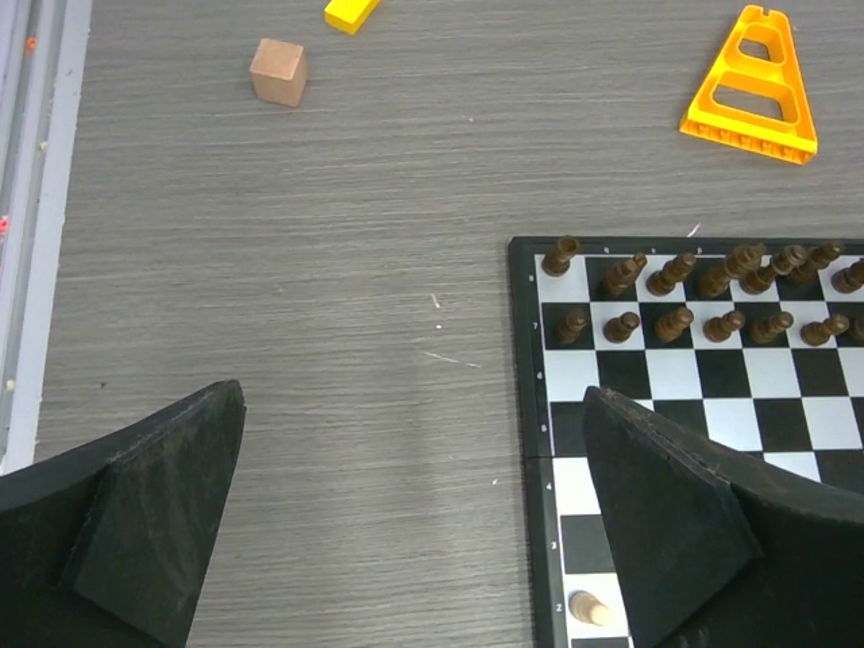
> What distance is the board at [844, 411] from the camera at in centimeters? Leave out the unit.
35.5
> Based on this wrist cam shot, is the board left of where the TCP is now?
No
